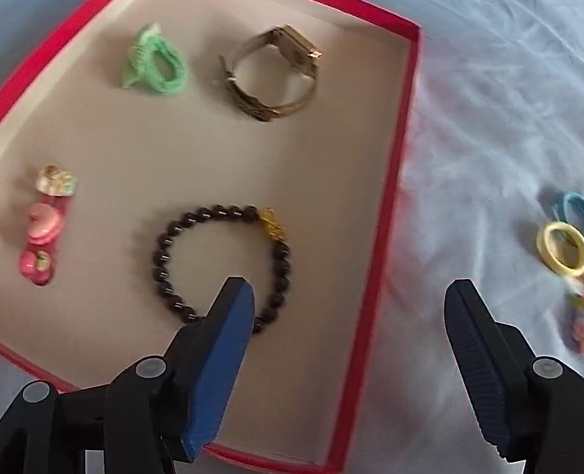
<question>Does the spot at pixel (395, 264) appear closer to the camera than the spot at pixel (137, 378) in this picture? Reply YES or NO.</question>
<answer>NO</answer>
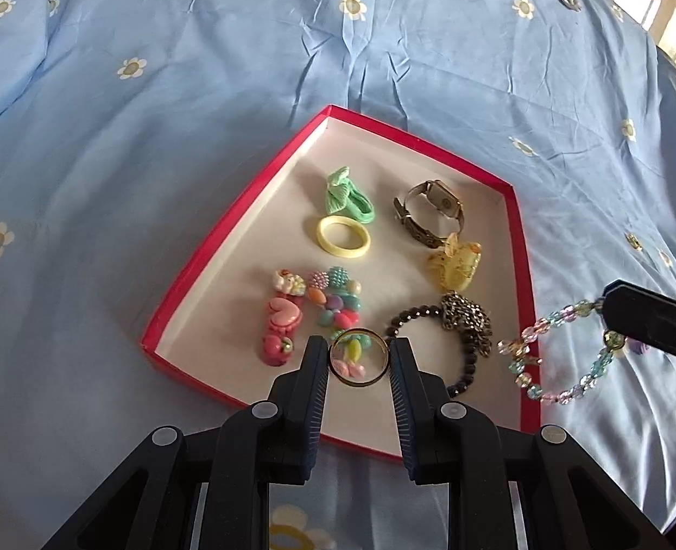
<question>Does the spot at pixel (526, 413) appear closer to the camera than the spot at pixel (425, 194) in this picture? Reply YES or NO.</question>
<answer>YES</answer>
